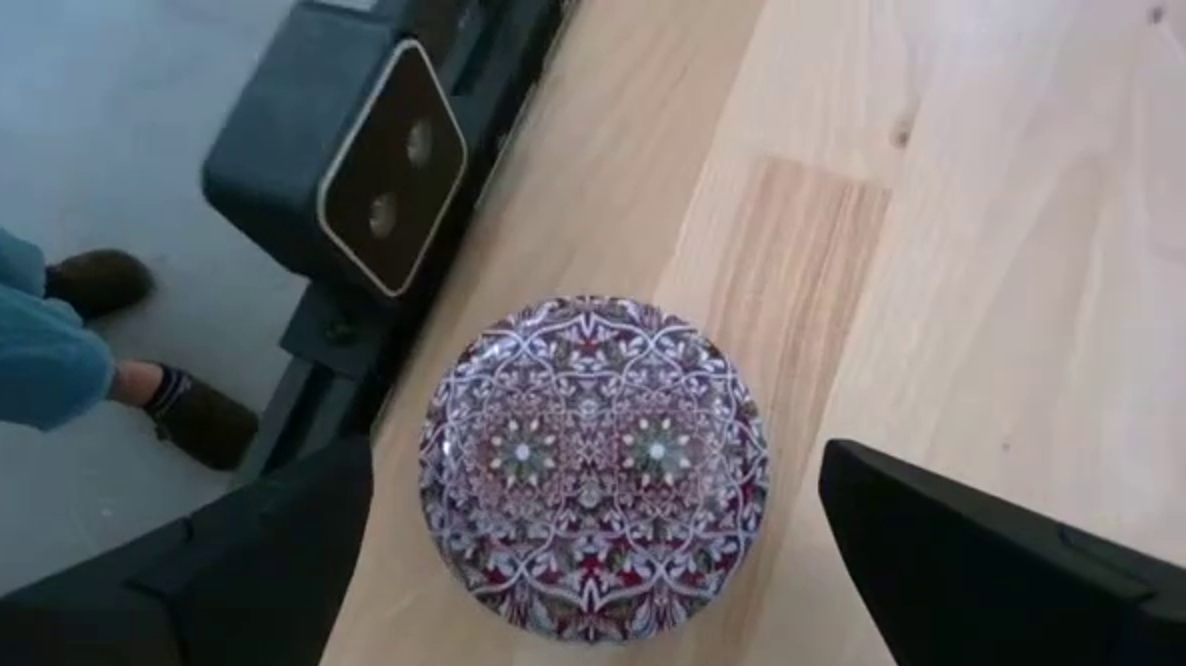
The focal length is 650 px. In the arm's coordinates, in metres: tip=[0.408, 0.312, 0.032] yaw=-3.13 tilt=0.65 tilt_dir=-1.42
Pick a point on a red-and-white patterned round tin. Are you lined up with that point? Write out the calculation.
Red-and-white patterned round tin: pixel (593, 465)
Where the gripper would land if lowered vertically: (605, 467)
Gap right in the picture ~ -0.002 m
Gap up in the picture ~ 0.001 m
Picture right, in the arm's axes = (cos(yaw), sin(yaw)) = (cos(-3.13), sin(-3.13)) = (-1.000, -0.012)
Picture up, in the arm's axes = (-sin(yaw), cos(yaw)) = (0.012, -1.000)
Move = gap right * picture right + gap up * picture up = -0.002 * (-1.000, -0.012) + 0.001 * (0.012, -1.000) = (0.002, -0.001) m
Goal = tip + move = (0.408, 0.312) + (0.002, -0.001) = (0.410, 0.311) m
Length of the move = sqrt(0.002**2 + (-0.001)**2) = 0.002 m
Lined up (within 0.02 m)? 0.002 < 0.02, so yes
